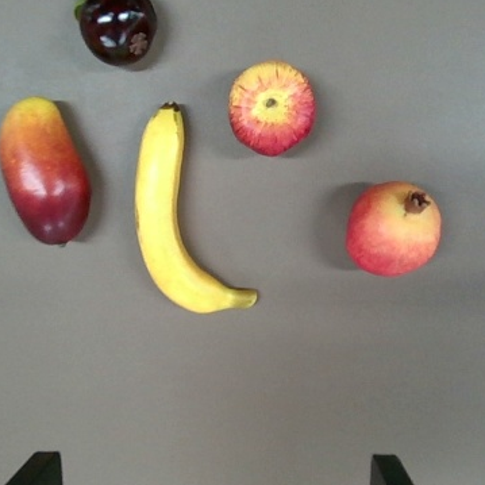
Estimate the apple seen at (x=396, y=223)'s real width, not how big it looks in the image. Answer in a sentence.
The apple seen at (x=396, y=223) has a width of 74 millimeters.
